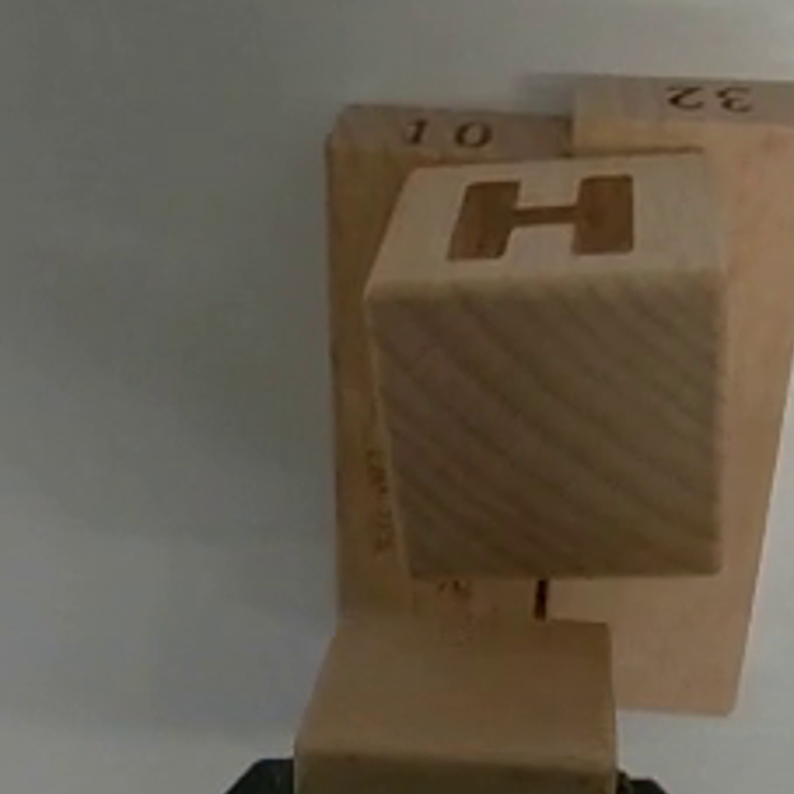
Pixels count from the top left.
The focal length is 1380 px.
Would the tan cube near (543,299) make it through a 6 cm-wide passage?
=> Yep.
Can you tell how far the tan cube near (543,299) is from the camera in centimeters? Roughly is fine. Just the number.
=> 11
